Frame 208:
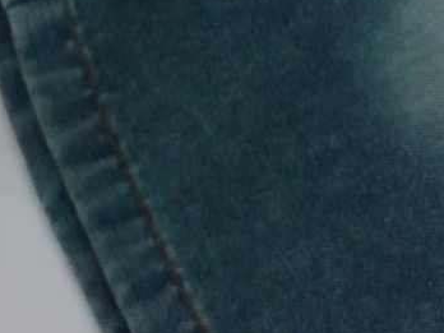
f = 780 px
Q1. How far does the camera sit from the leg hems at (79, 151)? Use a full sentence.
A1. In camera coordinates, the leg hems at (79, 151) have a depth of 20.1 centimeters.

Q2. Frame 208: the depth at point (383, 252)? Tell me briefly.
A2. Point (383, 252) is at a depth of 19.9 centimeters.

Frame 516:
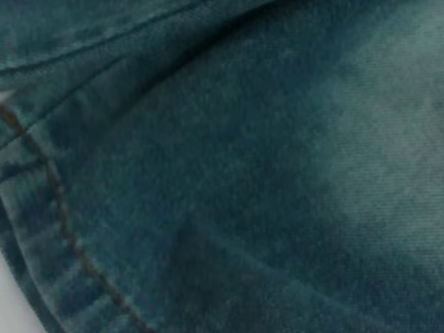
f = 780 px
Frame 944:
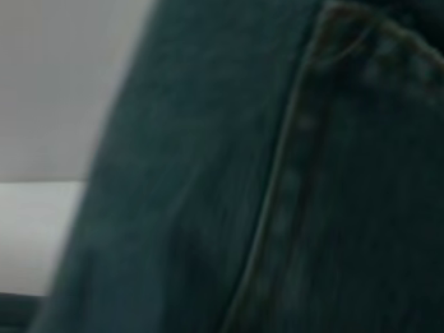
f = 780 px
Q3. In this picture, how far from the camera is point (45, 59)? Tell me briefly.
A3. Point (45, 59) lies at roughly 32.8 centimeters from the camera.

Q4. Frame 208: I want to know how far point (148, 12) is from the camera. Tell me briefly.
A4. Along the camera's viewing axis, point (148, 12) is 20.2 centimeters out.

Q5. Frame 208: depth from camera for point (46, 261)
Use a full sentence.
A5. From the look of it, point (46, 261) is 20.1 centimeters from the camera.

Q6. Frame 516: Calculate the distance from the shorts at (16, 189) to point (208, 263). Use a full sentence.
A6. The real-world distance between the shorts at (16, 189) and point (208, 263) is approximately 6.2 centimeters.

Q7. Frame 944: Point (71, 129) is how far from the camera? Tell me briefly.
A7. In camera coordinates, point (71, 129) has a depth of 36.6 centimeters.

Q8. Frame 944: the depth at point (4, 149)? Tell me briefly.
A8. Along the camera's viewing axis, point (4, 149) is 35.6 centimeters out.

